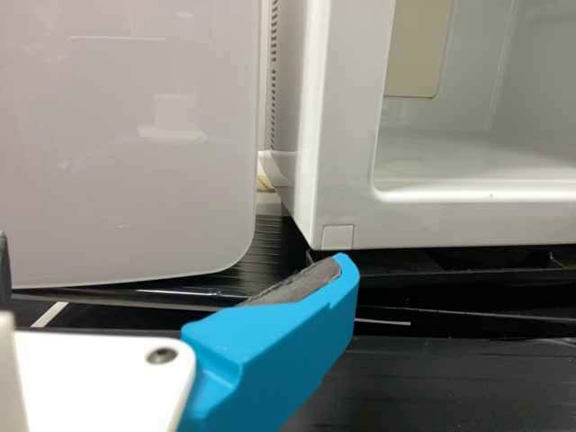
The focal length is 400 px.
Estimate how far point x=355, y=194 lies from point x=390, y=318 in the physical scene.

0.090 m

Which is the more faraway one, point x=566, y=112 or point x=382, y=222?

point x=566, y=112

Along the viewing direction, how far away is point x=107, y=46?

0.207 m

i need the depth for point x=64, y=40

0.204 m

Quick one: point x=390, y=318 or point x=116, y=85, which is farther out from the camera?

point x=390, y=318

Point x=355, y=194 — depth?

0.235 m

